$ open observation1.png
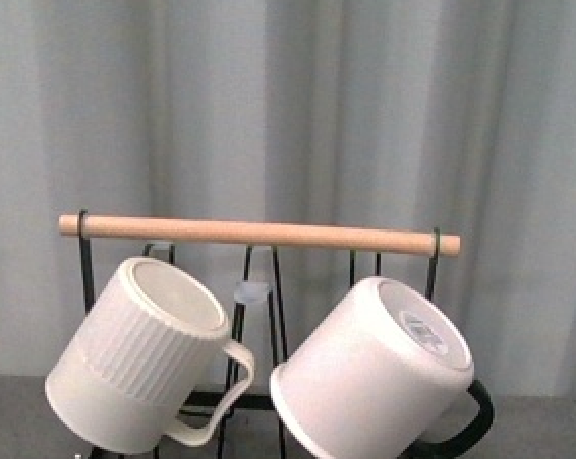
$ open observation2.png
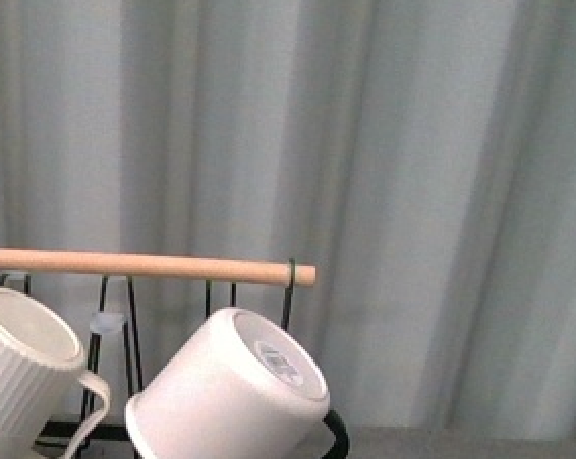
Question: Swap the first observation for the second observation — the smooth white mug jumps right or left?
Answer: left

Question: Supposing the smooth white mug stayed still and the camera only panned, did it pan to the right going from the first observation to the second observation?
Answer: yes

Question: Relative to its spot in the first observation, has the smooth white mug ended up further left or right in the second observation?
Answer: left

